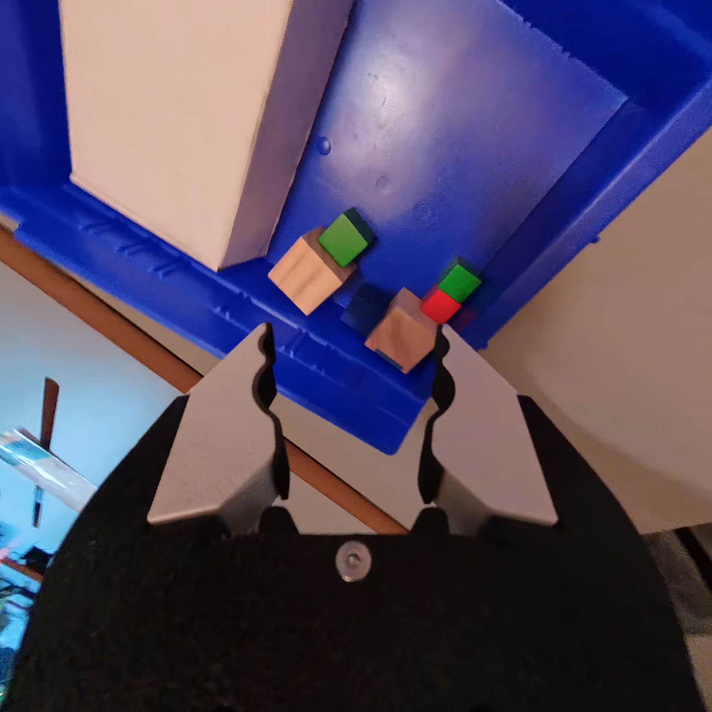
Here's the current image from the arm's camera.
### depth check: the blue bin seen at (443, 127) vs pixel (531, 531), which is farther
Farther: the blue bin seen at (443, 127)

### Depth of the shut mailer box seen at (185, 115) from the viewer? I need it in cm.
Close to 15.1 cm.

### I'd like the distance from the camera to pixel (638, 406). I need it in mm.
That's 232 mm.

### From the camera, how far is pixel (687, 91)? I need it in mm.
Its depth is about 114 mm.

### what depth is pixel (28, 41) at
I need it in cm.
Estimated at 15.0 cm.

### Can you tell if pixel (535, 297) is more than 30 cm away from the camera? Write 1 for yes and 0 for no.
0

